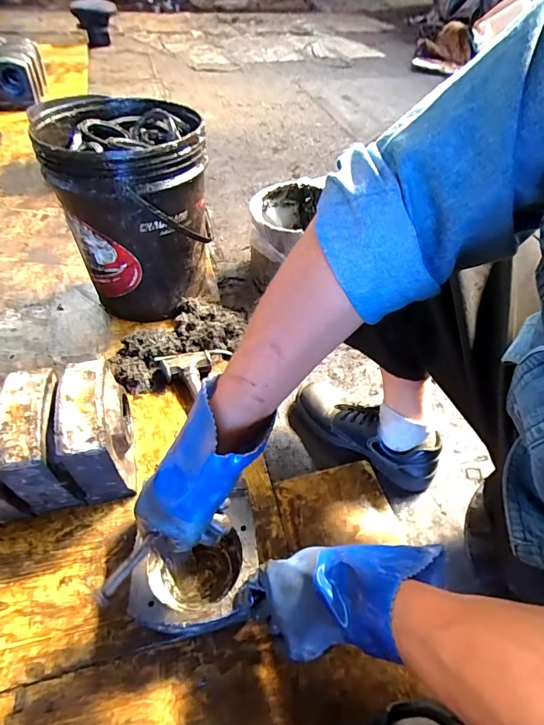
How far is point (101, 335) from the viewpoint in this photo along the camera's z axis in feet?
3.03

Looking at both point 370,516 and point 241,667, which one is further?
point 370,516

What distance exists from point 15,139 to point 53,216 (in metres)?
0.89

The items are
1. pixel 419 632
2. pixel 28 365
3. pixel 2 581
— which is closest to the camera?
pixel 419 632

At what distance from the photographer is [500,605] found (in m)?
0.27

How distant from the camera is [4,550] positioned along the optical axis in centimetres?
60.3

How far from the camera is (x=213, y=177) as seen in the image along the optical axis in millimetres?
1634

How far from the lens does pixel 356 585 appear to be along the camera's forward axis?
0.39m

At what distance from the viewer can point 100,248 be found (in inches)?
31.95

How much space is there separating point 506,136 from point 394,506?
597 mm

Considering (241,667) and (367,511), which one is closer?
(241,667)

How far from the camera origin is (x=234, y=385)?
33.7 centimetres

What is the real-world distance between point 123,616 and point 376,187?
0.61m

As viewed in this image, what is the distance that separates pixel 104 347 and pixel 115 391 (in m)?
0.34

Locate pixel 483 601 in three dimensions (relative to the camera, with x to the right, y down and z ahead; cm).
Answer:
(15.0, 16.8, 28.4)

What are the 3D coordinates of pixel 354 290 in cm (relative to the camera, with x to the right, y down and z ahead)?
(6.0, -5.2, 29.2)

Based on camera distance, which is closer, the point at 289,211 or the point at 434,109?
the point at 434,109

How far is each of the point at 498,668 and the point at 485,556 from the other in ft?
1.22

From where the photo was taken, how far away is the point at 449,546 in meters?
0.65

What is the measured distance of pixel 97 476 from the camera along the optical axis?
0.59m

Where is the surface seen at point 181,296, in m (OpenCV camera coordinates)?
(-0.211, -0.153, 0.938)

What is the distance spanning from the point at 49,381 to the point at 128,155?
1.318ft

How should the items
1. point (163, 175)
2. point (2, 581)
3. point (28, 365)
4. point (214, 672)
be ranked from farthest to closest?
point (28, 365) → point (163, 175) → point (2, 581) → point (214, 672)
